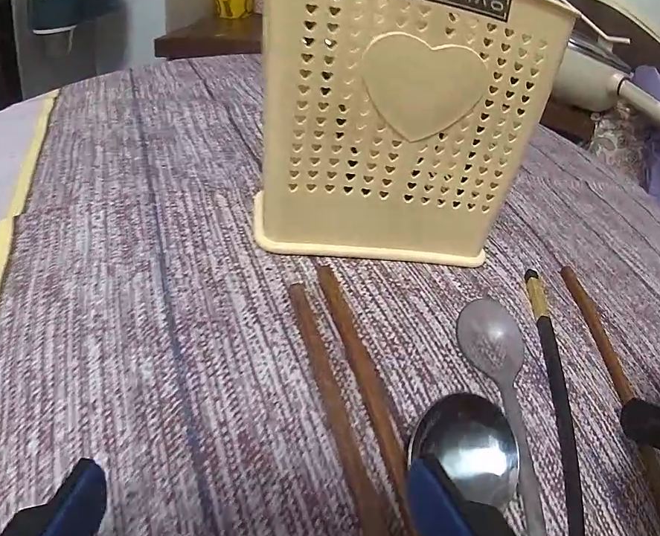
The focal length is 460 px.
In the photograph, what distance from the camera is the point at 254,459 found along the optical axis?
14.2 cm

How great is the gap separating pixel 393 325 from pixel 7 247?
0.209 metres

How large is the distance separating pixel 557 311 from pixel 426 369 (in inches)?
4.19

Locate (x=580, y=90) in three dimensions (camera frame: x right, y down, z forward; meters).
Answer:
(0.438, -0.318, 0.663)

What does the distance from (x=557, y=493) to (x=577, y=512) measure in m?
0.012

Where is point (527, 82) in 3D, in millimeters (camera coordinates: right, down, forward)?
(94, -89, 188)

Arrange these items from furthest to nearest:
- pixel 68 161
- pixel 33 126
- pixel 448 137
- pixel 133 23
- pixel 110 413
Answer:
pixel 133 23 > pixel 33 126 > pixel 68 161 > pixel 448 137 > pixel 110 413

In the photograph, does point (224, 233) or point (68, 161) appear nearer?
point (224, 233)

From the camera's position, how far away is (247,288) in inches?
8.21

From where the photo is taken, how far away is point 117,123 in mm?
348

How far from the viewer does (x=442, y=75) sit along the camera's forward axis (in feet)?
0.591

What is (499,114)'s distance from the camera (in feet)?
0.640

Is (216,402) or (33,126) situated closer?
(216,402)

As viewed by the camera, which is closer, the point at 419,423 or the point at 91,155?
the point at 419,423

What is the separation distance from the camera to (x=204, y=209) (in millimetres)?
255

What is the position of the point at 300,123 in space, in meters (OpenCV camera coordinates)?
(-0.011, -0.063, 0.191)

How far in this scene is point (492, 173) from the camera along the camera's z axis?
0.218 m

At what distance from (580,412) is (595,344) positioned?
0.056m

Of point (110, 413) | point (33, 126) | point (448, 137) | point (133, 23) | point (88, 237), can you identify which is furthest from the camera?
point (133, 23)

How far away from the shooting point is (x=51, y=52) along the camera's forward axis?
598 millimetres

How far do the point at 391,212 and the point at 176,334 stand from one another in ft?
0.391

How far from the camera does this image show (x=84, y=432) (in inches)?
5.35

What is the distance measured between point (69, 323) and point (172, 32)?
78.0 cm
